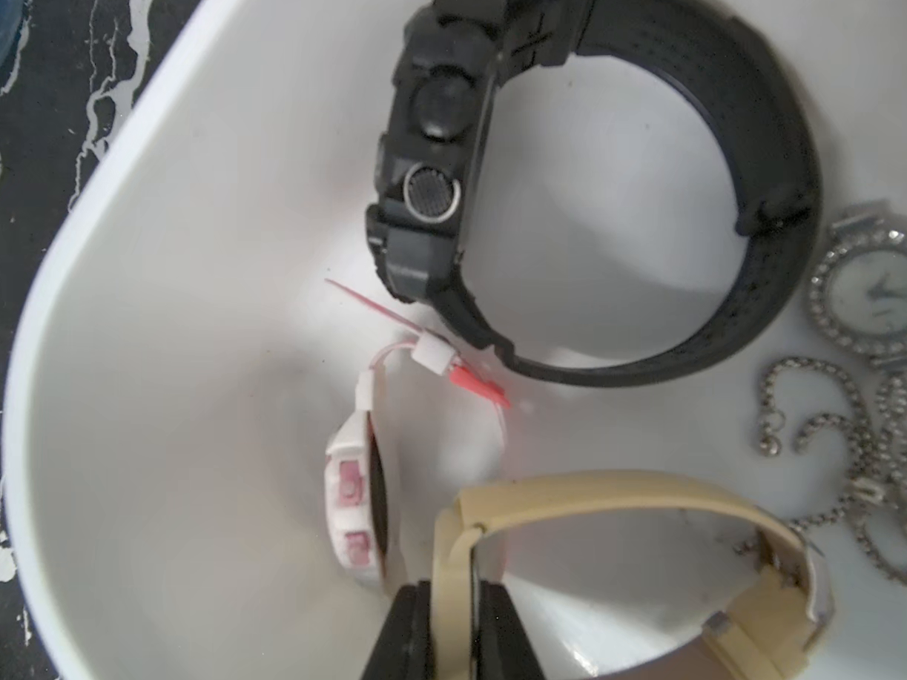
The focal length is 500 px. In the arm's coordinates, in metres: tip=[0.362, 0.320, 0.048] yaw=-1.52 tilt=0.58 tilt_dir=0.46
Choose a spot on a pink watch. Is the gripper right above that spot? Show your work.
Pink watch: pixel (353, 491)
Going straight down, the gripper lands at: (459, 608)
Gap right in the image ≈ -0.021 m
Gap up in the image ≈ 0.019 m
Image right, in the arm's axes = (cos(yaw), sin(yaw)) = (cos(-1.52), sin(-1.52)) = (0.051, -0.999)
Image up, in the arm's axes = (-sin(yaw), cos(yaw)) = (0.999, 0.051)
Move = gap right × image right + gap up × image up = -0.021 × (0.051, -0.999) + 0.019 × (0.999, 0.051) = (0.018, 0.022) m
New position = tip + move = (0.362, 0.320) + (0.018, 0.022) = (0.380, 0.342) m
Length of the move = √(0.018² + 0.022²) = 0.028 m
Lined up (within 0.02 m)? 0.028 ≥ 0.02, so no
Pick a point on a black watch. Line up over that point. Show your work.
Black watch: pixel (764, 129)
Going straight down, the gripper lands at: (459, 608)
Gap right in the image ≈ 0.059 m
Gap up in the image ≈ 0.087 m
Image right, in the arm's axes = (cos(yaw), sin(yaw)) = (cos(-1.52), sin(-1.52)) = (0.051, -0.999)
Image up, in the arm's axes = (-sin(yaw), cos(yaw)) = (0.999, 0.051)
Move = gap right × image right + gap up × image up = 0.059 × (0.051, -0.999) + 0.087 × (0.999, 0.051) = (0.090, -0.055) m
New position = tip + move = (0.362, 0.320) + (0.090, -0.055) = (0.452, 0.265) m
Length of the move = √(0.090² + (-0.055)²) = 0.105 m
Lined up before the move (within 0.02 m)? 0.105 ≥ 0.02, so no
